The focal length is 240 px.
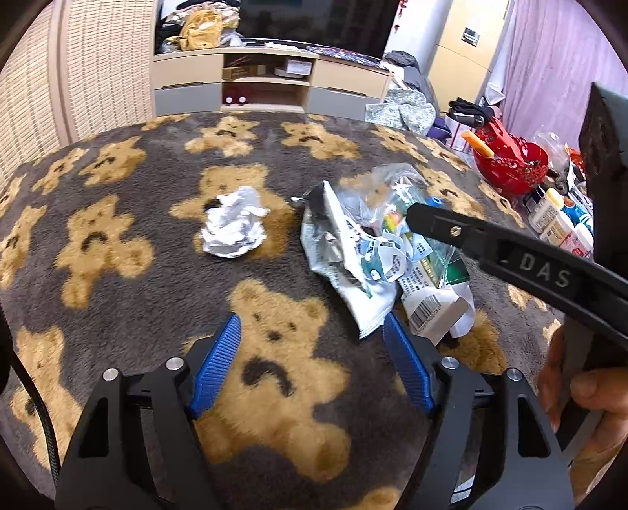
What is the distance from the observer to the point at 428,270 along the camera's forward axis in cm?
14.9

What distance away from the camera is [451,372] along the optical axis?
65mm

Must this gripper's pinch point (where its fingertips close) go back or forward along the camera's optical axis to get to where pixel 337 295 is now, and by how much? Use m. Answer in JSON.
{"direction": "forward", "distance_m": 0.041}

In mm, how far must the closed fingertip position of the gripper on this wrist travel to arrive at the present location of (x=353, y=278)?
36

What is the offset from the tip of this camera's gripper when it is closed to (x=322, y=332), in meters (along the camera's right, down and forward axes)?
(0.006, 0.017, 0.021)

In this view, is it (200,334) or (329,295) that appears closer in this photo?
(200,334)

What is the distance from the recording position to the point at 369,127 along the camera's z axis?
0.416 m

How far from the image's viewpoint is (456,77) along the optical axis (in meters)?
1.210

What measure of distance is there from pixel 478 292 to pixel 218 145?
1.145ft

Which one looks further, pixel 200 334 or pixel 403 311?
pixel 403 311

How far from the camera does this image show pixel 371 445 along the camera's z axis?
10.7 centimetres

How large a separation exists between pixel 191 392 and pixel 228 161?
0.826 ft

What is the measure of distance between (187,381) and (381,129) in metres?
0.501

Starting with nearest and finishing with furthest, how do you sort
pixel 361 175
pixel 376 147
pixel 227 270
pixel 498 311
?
pixel 227 270, pixel 498 311, pixel 361 175, pixel 376 147

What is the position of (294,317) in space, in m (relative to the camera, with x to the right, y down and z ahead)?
(-0.013, 0.043, 0.155)

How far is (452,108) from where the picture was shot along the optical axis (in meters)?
1.279

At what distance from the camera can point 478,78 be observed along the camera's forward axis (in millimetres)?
1122

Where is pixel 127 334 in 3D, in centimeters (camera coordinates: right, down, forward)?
(-12.4, 5.4, 11.8)

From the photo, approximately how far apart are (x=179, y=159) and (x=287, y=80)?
1.264 meters

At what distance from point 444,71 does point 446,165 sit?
5.357 feet

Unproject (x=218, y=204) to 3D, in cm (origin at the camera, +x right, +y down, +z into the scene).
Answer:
(-8.8, -4.4, 20.6)

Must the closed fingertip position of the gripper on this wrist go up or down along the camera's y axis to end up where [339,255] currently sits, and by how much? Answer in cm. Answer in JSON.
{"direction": "up", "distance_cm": 3.3}

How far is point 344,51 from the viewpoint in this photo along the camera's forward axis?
1.257m

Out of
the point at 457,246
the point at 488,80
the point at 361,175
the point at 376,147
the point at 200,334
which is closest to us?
the point at 457,246

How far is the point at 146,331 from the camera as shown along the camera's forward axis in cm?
12.3

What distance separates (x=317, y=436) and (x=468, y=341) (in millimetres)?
142
